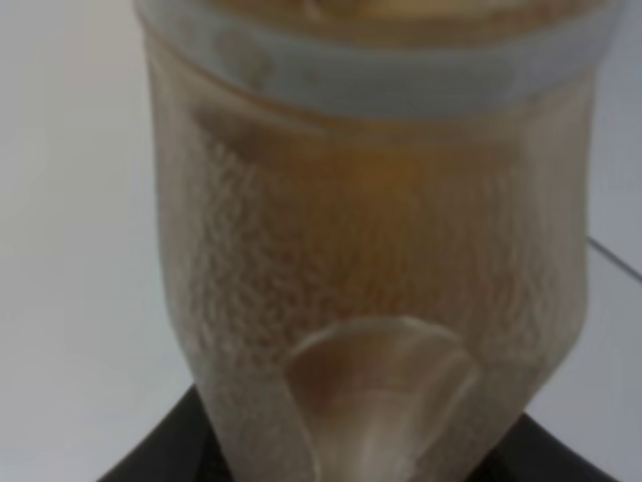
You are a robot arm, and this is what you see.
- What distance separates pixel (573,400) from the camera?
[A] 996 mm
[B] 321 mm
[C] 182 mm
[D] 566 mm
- B
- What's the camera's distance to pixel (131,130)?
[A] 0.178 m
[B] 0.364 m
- A
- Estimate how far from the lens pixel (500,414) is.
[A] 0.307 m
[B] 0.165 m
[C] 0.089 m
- C
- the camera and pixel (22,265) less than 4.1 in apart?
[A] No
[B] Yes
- A
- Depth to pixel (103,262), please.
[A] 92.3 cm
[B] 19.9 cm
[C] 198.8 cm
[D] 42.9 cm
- B
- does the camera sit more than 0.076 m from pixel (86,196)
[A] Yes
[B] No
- A
